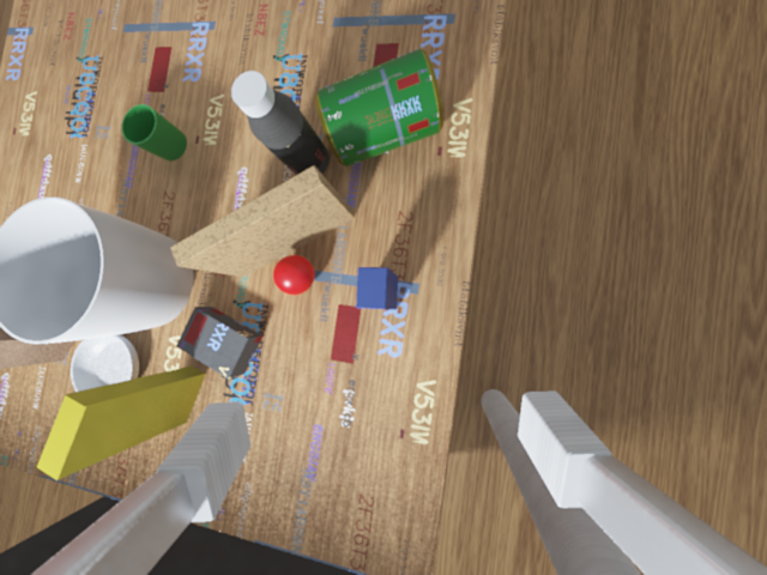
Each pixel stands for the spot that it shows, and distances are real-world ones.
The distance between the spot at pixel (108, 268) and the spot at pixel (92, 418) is 12 cm.
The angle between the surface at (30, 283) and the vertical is 2 degrees.
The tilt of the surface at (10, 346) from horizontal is 90 degrees.
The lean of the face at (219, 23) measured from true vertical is 90 degrees.
